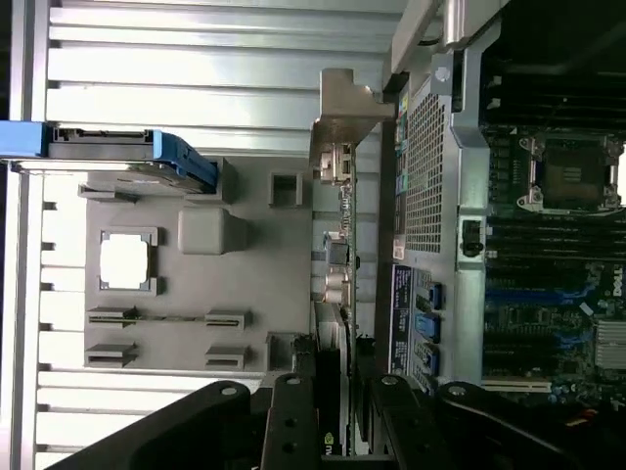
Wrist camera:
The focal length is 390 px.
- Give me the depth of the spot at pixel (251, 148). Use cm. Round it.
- 38 centimetres
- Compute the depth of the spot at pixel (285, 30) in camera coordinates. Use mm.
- 379 millimetres
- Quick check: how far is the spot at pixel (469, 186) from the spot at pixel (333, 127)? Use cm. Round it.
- 11 centimetres
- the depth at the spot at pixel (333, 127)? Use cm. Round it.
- 13 centimetres
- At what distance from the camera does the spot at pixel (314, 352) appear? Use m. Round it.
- 0.14 metres
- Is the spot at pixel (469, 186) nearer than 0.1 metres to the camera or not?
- no
